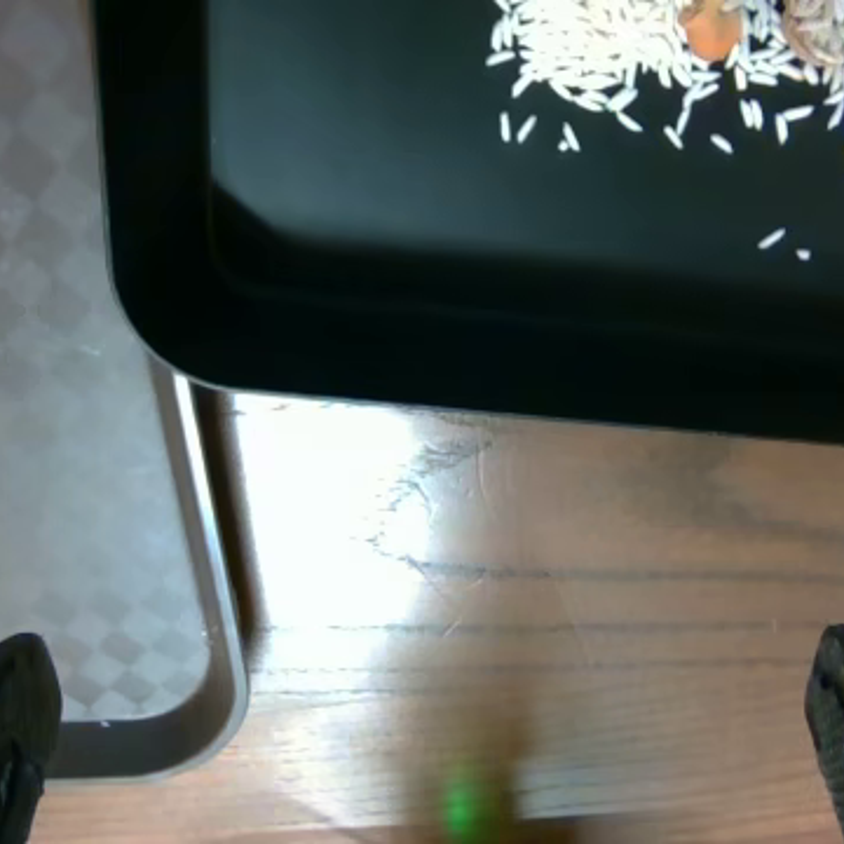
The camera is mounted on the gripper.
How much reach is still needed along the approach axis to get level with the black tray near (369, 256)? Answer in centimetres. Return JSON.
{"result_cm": 11.9}
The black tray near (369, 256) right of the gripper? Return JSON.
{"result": false}
